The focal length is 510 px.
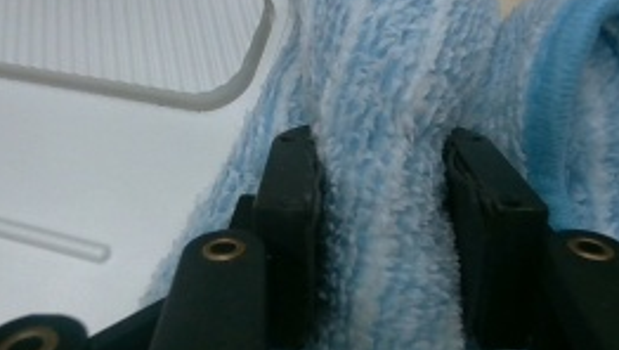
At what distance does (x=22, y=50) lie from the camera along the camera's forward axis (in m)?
0.163

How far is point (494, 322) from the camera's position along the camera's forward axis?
75 mm

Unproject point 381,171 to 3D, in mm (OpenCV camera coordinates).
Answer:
(12, -1, 83)

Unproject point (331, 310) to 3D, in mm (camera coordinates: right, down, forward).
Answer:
(4, 21, 80)

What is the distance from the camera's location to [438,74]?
84 mm

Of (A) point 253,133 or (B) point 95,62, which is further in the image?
(B) point 95,62

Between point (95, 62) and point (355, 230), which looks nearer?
point (355, 230)

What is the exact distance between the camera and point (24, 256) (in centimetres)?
13.3

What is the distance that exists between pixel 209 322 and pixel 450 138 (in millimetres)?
52

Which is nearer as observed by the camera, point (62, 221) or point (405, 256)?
point (405, 256)

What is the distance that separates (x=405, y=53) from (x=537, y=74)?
24 millimetres

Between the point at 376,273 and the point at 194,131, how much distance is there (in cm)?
8.0

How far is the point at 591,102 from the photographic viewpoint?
9.4 cm

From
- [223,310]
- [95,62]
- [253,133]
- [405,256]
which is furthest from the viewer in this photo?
[95,62]

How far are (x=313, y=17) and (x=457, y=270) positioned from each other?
5.1cm

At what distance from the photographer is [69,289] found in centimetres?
12.8

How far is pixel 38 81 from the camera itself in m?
0.160

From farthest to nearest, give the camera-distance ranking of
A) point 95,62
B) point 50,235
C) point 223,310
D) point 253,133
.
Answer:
point 95,62
point 50,235
point 253,133
point 223,310

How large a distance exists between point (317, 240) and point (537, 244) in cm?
3.1

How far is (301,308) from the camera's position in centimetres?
7.6

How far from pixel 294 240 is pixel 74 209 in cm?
8.8

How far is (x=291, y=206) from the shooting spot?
7.2cm

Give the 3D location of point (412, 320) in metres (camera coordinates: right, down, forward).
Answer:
(0.015, 0.021, 0.077)
